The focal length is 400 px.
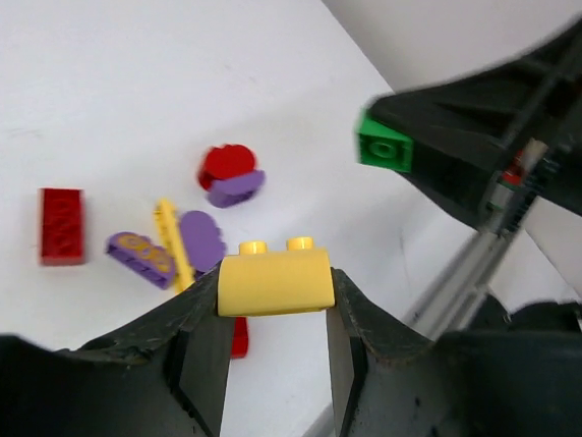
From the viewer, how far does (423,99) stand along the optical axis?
22.0 centimetres

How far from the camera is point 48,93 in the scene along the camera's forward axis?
1.326 ft

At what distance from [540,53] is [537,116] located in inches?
1.57

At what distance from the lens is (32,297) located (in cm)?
31.9

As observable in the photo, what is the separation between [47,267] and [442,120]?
0.323 meters

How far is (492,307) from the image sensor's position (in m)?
0.563

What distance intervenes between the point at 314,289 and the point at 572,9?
0.633 metres

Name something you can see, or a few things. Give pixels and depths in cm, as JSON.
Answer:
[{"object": "yellow brick", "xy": [275, 281], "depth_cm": 11.6}]

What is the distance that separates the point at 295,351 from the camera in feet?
1.330

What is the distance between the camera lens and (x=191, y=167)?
1.461 feet

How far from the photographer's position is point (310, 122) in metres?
0.570

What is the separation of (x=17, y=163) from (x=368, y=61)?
0.571m

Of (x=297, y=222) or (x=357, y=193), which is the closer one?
(x=297, y=222)

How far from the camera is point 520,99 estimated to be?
205mm

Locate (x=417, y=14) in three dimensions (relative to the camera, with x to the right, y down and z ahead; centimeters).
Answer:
(21.2, -34.0, 67.0)

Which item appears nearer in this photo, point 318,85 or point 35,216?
point 35,216

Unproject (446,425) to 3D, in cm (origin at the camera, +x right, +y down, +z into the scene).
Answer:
(1.2, 1.7, 3.1)

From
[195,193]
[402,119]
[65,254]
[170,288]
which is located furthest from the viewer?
[195,193]
